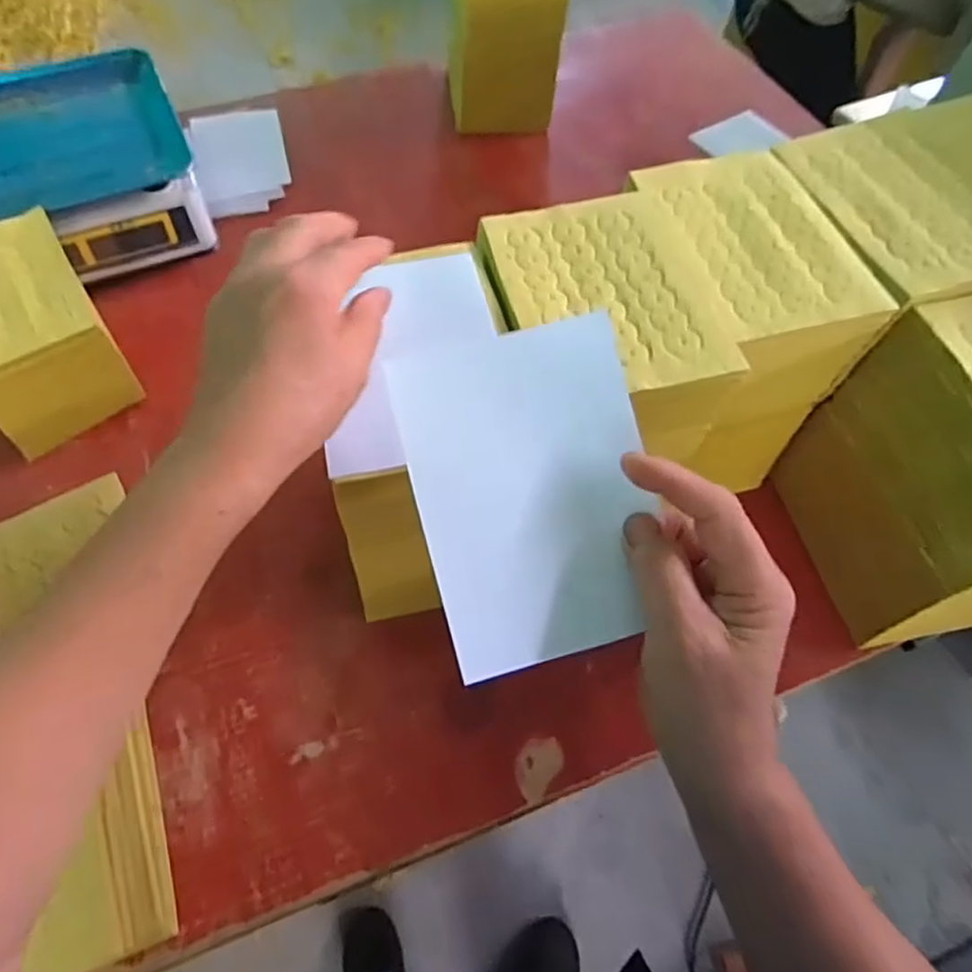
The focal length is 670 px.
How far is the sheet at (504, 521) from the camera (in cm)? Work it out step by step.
Edge pixels: (497, 337), (577, 655)
Real size ≈ 15.1 cm
Apparent size = √((577 - 497)² + (655 - 337)²) = 328 px
Depth = focal length · real size / apparent size = 670 · 15.1 / 328 = 30.8 cm
